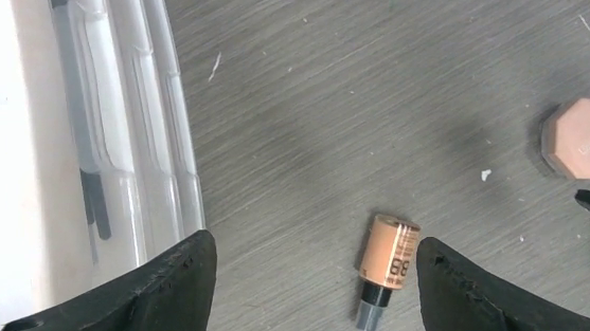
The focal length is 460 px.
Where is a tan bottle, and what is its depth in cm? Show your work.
Location: (388, 252)
Edges: (360, 270), (402, 284)
Size in pixels = √((402 - 360)² + (284 - 270)²) = 44 px
Physical size ≈ 3.4 cm
Depth = focal length × physical size / size in pixels = 460 × 3.4 / 44 = 35.5 cm
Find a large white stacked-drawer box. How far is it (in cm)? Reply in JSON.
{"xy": [35, 185], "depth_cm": 15.0}
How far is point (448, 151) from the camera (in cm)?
38.3
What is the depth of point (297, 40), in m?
0.377
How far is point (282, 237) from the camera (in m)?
0.381
